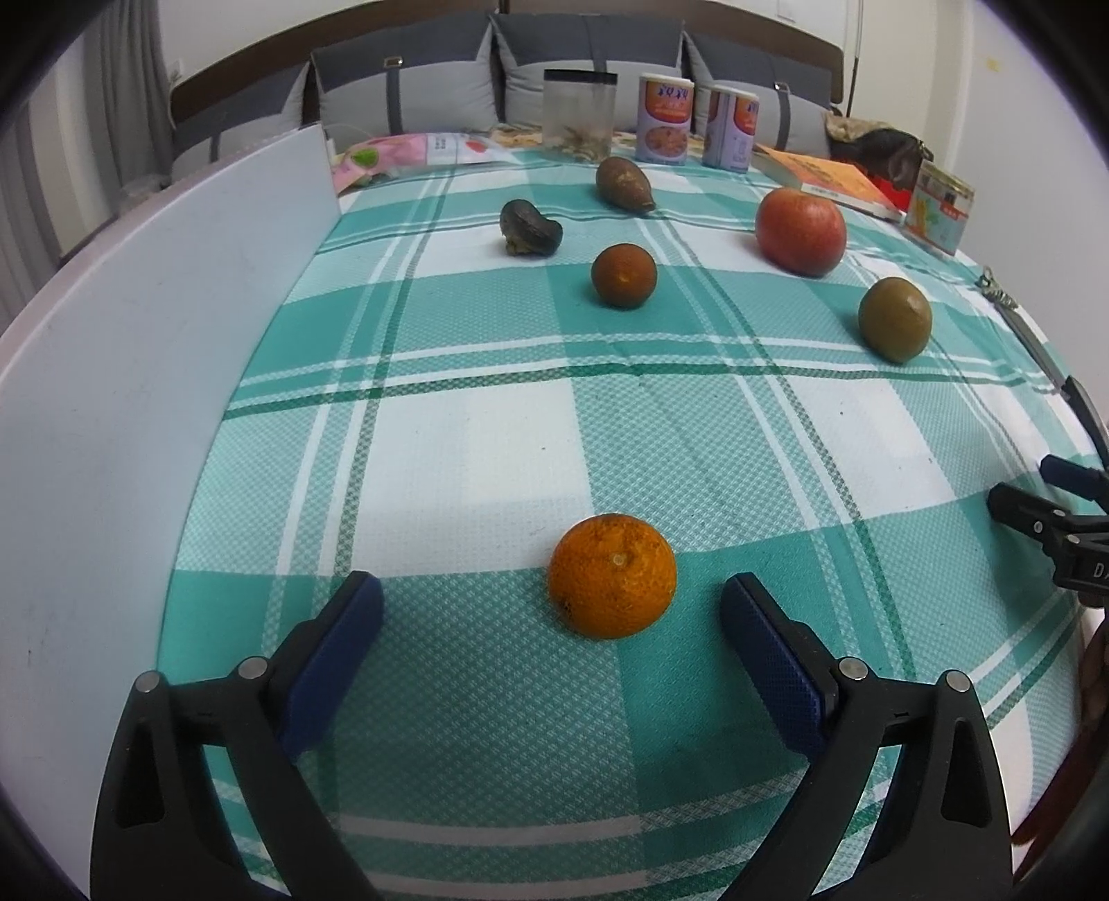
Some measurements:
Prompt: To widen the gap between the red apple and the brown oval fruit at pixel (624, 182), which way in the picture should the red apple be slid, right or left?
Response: right

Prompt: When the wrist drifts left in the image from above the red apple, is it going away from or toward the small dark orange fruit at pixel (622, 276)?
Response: toward

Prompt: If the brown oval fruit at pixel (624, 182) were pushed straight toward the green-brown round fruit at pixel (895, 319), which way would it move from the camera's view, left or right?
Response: right

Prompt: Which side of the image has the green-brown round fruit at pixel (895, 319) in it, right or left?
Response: right

